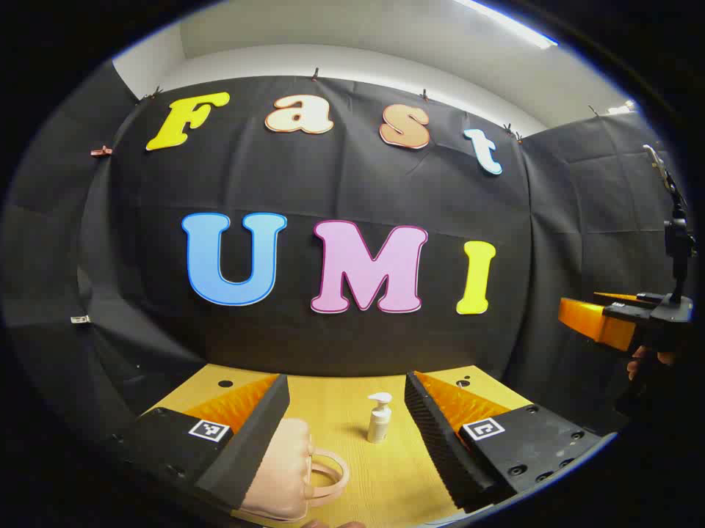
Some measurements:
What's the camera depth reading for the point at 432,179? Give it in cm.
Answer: ~76.9 centimeters
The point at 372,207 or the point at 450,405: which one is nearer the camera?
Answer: the point at 450,405
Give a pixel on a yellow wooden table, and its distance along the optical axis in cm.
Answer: 346,411, 57.1 centimeters
